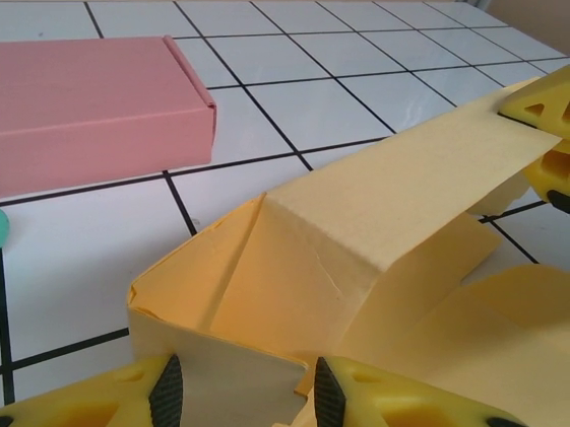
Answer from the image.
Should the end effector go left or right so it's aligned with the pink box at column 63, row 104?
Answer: left
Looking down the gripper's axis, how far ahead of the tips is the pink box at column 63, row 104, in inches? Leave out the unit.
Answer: 6.5
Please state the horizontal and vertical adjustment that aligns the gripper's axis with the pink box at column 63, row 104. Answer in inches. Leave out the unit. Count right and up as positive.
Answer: (-4.1, 1.4)
